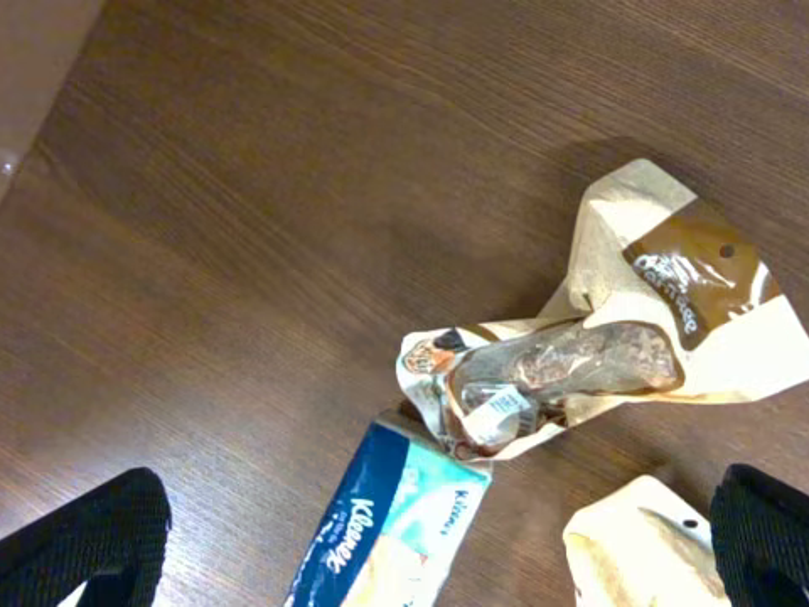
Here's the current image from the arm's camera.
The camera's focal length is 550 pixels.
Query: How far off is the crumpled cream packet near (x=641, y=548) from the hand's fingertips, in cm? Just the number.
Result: 25.0
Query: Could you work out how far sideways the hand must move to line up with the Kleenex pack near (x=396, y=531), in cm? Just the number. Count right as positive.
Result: -3.1
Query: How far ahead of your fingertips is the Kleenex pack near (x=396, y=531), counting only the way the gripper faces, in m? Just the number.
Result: 0.139
